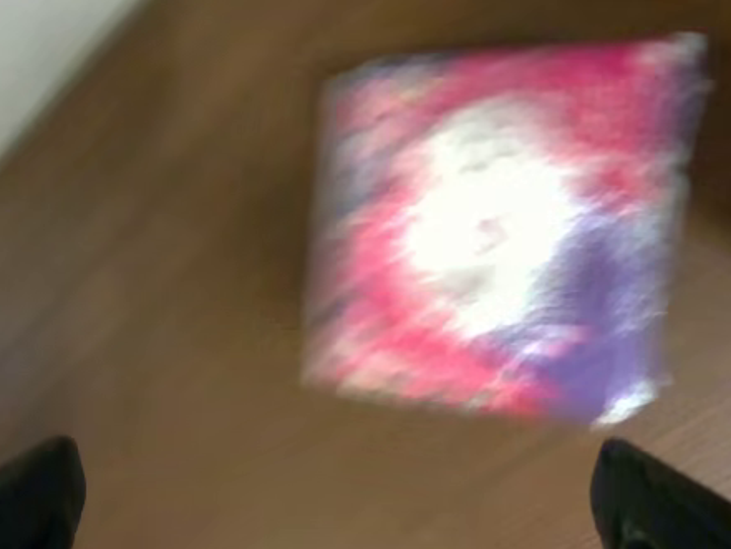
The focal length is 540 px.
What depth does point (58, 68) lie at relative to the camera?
330 mm

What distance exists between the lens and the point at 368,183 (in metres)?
0.22

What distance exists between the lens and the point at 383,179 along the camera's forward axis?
0.22 meters

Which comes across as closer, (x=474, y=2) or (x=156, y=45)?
(x=474, y=2)

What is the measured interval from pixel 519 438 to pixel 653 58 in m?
0.17

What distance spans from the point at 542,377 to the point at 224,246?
188 millimetres

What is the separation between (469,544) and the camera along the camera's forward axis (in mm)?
264

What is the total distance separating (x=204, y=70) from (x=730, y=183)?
0.28 m

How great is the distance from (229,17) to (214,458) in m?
0.26

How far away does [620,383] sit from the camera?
7.87 inches

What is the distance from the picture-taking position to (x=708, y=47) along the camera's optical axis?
9.46 inches

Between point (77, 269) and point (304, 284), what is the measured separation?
163 millimetres

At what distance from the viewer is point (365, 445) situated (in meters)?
0.28

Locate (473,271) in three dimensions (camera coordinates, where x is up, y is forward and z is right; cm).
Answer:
(0.1, 20.7, 4.0)

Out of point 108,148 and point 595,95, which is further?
point 108,148

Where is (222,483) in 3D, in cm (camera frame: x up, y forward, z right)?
(-12.0, 30.5, -8.2)

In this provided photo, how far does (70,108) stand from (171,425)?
0.22 m

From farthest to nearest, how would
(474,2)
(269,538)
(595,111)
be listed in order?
(269,538) → (474,2) → (595,111)

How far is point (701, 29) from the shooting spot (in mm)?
241

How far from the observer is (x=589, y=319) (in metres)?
0.20

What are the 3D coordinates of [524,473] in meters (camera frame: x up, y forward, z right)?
(-0.093, 0.258, 0.074)

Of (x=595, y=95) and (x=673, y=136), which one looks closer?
(x=595, y=95)

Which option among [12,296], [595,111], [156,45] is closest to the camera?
[595,111]
